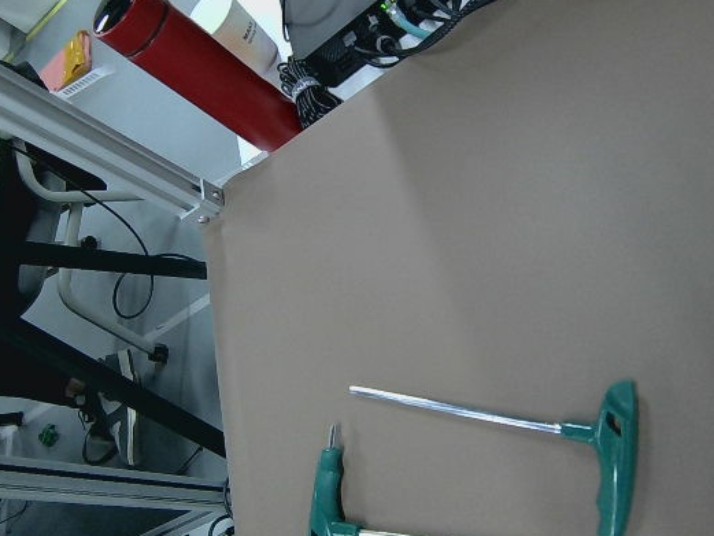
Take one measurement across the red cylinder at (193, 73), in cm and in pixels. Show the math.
Actual size ≈ 6.2 cm
Edge pixels: (178, 93), (219, 42)
Apparent size = √((219 - 178)² + (93 - 42)²) = 65 px
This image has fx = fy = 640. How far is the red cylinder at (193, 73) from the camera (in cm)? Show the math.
Depth = focal length × actual size / apparent size = 640 × 6.2 / 65 = 61.0 cm
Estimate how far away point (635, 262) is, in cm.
37.8
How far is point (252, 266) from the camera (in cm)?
56.9
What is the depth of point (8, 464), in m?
0.95
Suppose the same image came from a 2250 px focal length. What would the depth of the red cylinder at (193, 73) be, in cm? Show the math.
Depth = focal length × actual size / apparent size = 2250 × 6.2 / 65 = 214.6 cm
